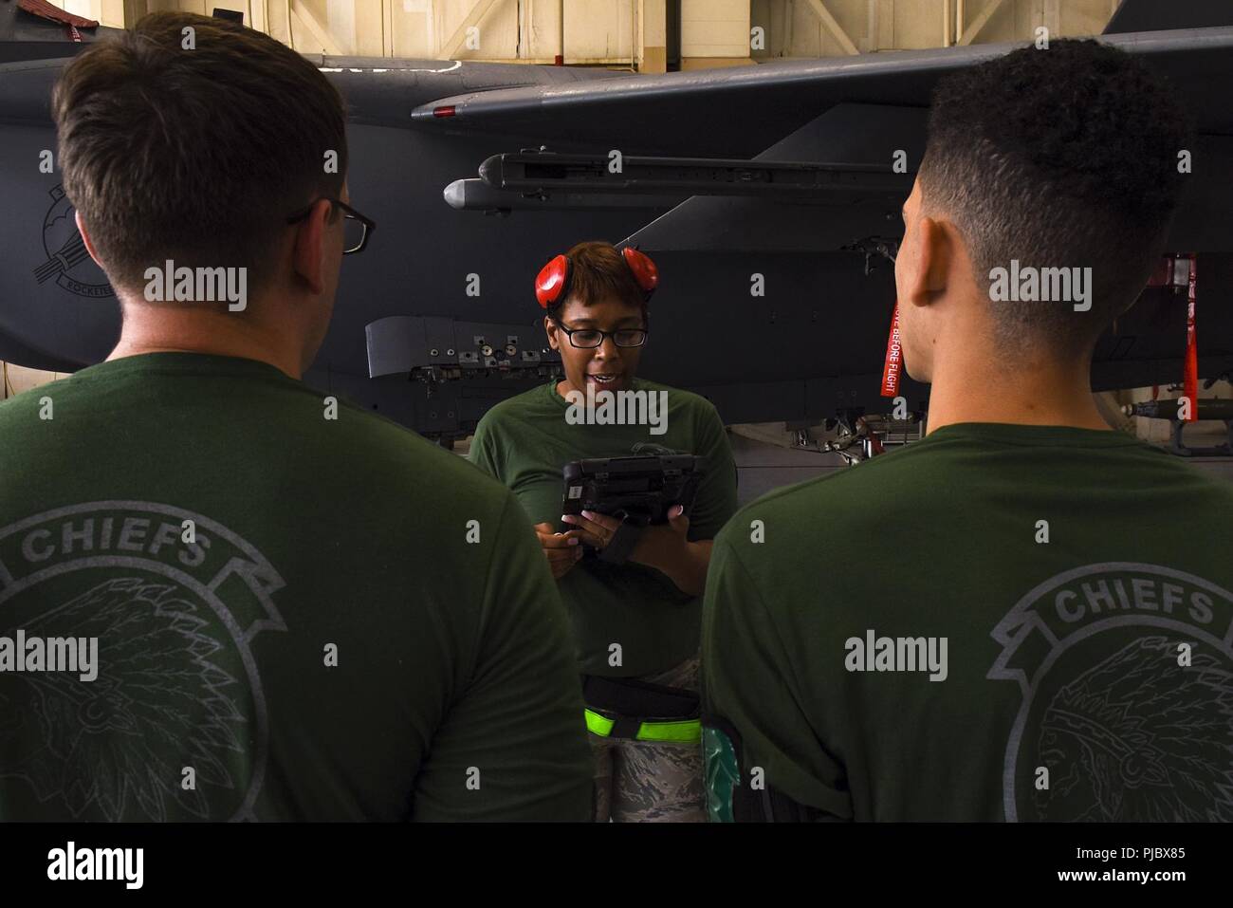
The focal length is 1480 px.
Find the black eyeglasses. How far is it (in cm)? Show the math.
Location: (599, 336)
Edges: (556, 325), (645, 338)
Size in the image = √((645 - 556)² + (338 - 325)²) = 90 px
Actual size ≈ 14.1 cm
Depth = focal length × actual size / size in the image = 1480 × 14.1 / 90 = 231.9 cm
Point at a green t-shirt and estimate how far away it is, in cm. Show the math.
Location: (597, 583)
Edges: (553, 381), (669, 668)
Size in the image = √((669 - 553)² + (668 - 381)²) = 310 px
Actual size ≈ 48.4 cm
Depth = focal length × actual size / size in the image = 1480 × 48.4 / 310 = 231.1 cm
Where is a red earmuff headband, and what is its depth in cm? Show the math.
Location: (563, 275)
Edges: (535, 284), (658, 269)
Size in the image = √((658 - 535)² + (284 - 269)²) = 124 px
Actual size ≈ 19.7 cm
Depth = focal length × actual size / size in the image = 1480 × 19.7 / 124 = 235.1 cm
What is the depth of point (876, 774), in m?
1.34
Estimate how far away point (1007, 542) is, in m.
1.33
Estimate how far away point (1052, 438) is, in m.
1.37
